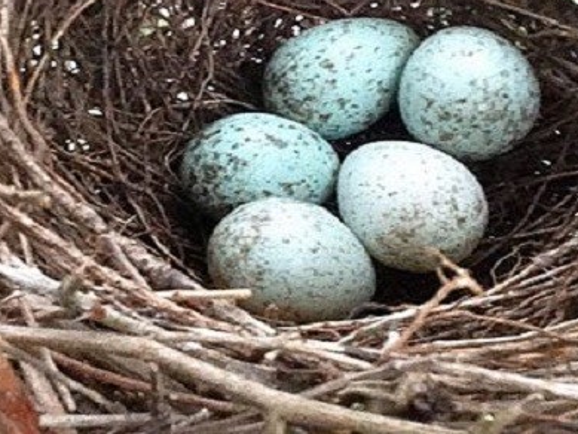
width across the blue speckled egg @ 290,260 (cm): 2
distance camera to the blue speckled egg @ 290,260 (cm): 31
